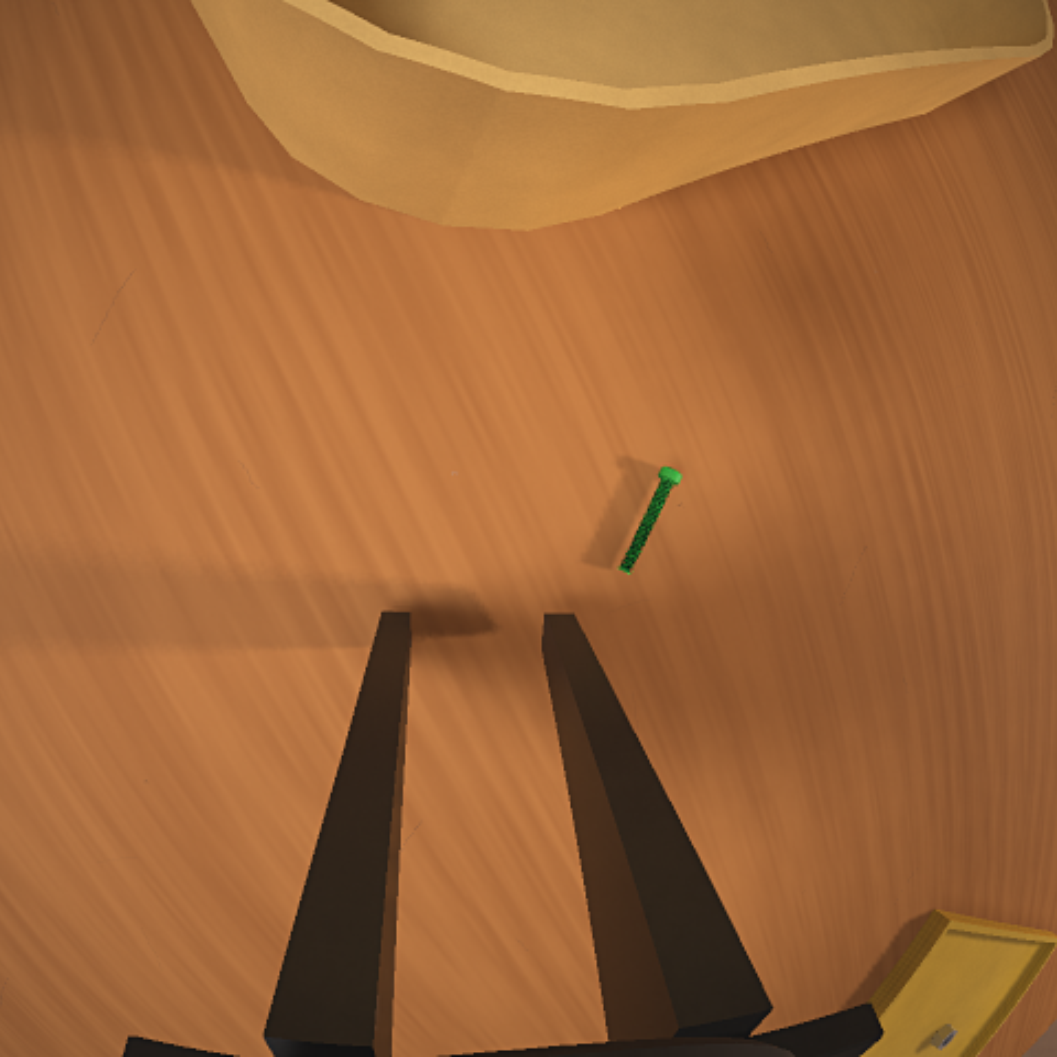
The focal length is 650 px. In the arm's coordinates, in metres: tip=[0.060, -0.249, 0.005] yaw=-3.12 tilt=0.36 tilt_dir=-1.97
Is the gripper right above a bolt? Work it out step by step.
Bolt: at (650, 516)
Going straight down, the gripper lands at: (473, 624)
Error right in the picture ≈ 0.047 m
Error up in the picture ≈ 0.027 m
Picture right, in the arm's axes = (cos(yaw), sin(yaw)) = (cos(-3.12), sin(-3.12)) = (-1.000, -0.022)
Picture up, in the arm's axes = (-sin(yaw), cos(yaw)) = (0.022, -1.000)
Move = error right × picture right + error up × picture up = 0.047 × (-1.000, -0.022) + 0.027 × (0.022, -1.000) = (-0.046, -0.028) m
Target = tip + move = (0.060, -0.249) + (-0.046, -0.028) = (0.014, -0.277) m
Distance to move = √((-0.046)² + (-0.028)²) = 0.054 m
Lined up (within 0.02 m)? 0.054 ≥ 0.02, so no
